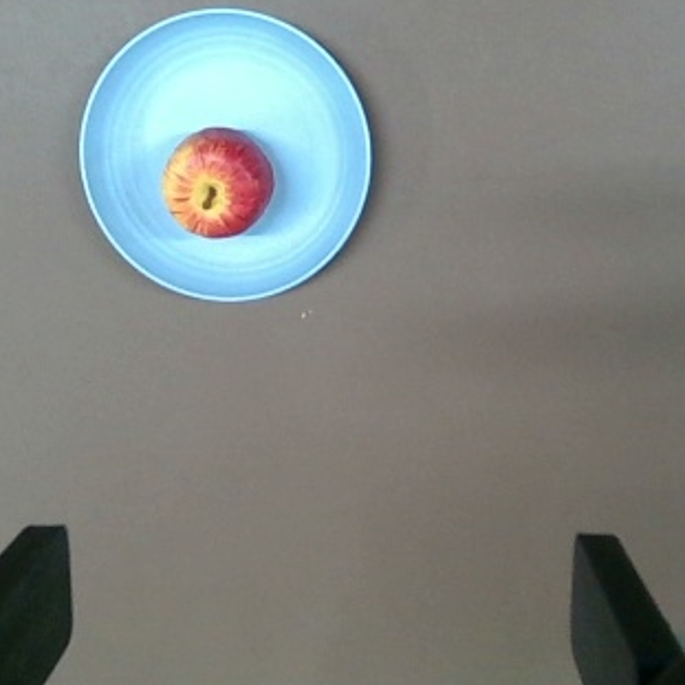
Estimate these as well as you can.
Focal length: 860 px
[request] If this photo were flipped top-to-bottom, on which side would the apple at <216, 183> appear, right or left?
A. right
B. left
[reply] B
[request] Holding which one near the lens would still let the robot see more of the scene, the apple or the light blue plate at <234, 69>?
A. the apple
B. the light blue plate
[reply] A
[request] Which would be more likely to stick out past the edges of a small coaster if placed on it, the apple or the light blue plate at <234, 69>?
A. the apple
B. the light blue plate
[reply] B
[request] After spinning the image a half circle, would the apple lie left or right of centre?
A. left
B. right
[reply] B
[request] Would the test x < width / 2 evaluate to true for the light blue plate at <234, 69>?
A. yes
B. no
[reply] A
